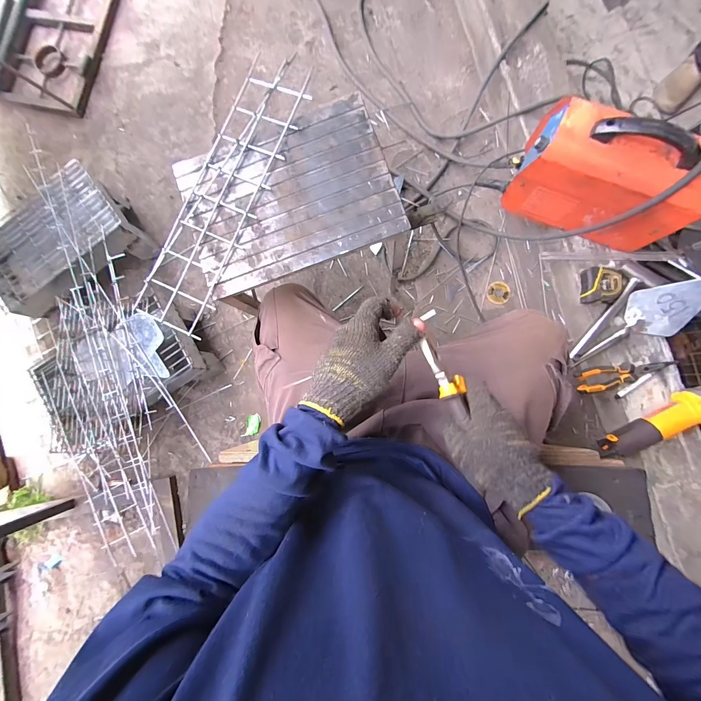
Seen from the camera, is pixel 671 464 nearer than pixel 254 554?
No

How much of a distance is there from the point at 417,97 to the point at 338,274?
58.0cm

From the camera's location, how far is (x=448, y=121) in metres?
0.91

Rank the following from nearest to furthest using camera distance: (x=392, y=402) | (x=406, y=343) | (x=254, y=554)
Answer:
1. (x=254, y=554)
2. (x=406, y=343)
3. (x=392, y=402)

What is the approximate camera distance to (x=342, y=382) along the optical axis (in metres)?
0.32

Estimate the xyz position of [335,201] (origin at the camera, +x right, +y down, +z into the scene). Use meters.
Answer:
(-0.025, -0.246, 0.513)

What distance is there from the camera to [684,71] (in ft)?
3.45

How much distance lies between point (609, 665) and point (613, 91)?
1.68 metres

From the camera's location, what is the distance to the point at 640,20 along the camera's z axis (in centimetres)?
115.9

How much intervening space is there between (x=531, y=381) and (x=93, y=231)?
1054 millimetres

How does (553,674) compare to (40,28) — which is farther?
(40,28)

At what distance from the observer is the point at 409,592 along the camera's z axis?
0.731 feet

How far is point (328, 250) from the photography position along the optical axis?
20.03 inches

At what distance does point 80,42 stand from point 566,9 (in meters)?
1.76

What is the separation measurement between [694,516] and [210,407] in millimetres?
1214

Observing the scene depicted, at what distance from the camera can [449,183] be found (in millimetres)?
888

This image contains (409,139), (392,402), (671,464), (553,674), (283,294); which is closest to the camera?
(553,674)

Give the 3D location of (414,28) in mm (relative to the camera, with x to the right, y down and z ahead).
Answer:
(193, -980, 947)

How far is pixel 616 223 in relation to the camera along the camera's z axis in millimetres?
670

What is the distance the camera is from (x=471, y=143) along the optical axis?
895 mm

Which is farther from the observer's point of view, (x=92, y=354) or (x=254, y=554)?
(x=92, y=354)

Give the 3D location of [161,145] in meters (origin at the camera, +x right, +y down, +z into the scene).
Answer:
(-0.603, -0.654, 0.993)

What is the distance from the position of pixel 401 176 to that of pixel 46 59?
1.28 m
